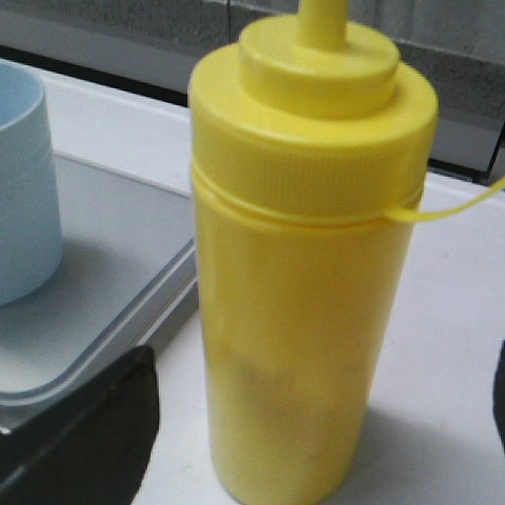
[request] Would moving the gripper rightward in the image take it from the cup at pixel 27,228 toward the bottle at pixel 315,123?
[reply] yes
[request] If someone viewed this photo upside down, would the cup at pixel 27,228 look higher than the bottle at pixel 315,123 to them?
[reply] yes
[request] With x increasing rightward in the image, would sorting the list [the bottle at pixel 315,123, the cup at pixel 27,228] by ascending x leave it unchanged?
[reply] no
